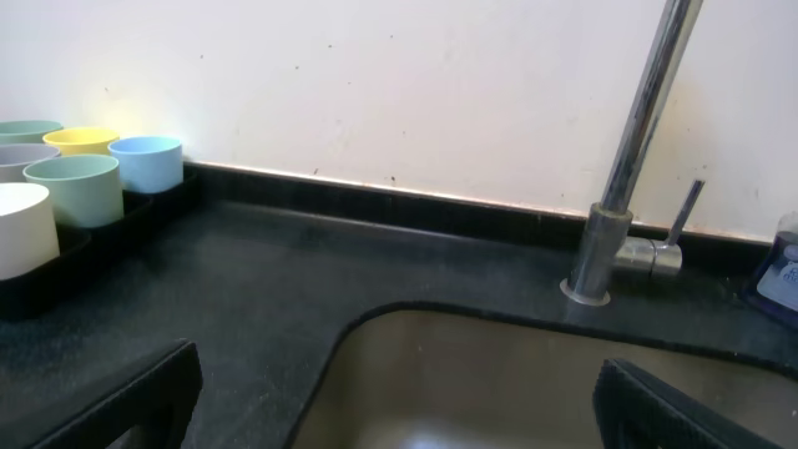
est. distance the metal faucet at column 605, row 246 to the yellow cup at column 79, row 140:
0.615 meters
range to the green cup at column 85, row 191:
0.385 meters
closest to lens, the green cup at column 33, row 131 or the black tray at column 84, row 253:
The black tray
